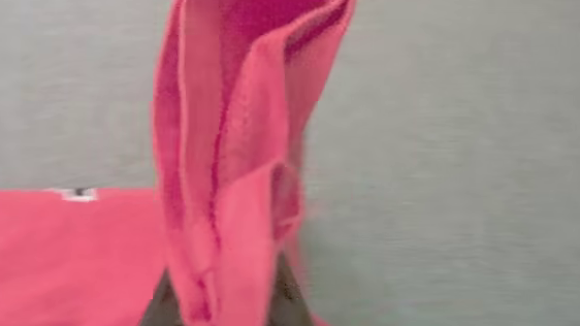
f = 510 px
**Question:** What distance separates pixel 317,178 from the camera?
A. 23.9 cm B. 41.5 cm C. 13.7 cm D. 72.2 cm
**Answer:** A

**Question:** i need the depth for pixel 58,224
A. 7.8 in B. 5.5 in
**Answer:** A

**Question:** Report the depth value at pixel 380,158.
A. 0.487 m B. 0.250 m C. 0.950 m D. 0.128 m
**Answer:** B

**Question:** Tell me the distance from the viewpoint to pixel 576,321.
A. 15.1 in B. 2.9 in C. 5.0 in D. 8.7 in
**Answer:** D

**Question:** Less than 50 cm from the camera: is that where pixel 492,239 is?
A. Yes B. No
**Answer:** A

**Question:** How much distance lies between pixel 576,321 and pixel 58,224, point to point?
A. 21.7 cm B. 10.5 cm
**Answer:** A

